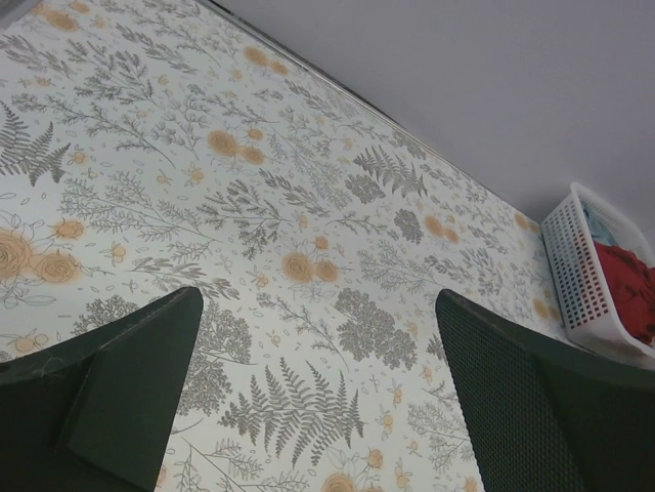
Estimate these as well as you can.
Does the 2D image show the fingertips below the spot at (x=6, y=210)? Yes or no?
Yes

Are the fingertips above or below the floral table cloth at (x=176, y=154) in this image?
Below

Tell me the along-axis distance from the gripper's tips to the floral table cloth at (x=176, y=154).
29.1 cm

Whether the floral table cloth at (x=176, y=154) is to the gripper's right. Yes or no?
No

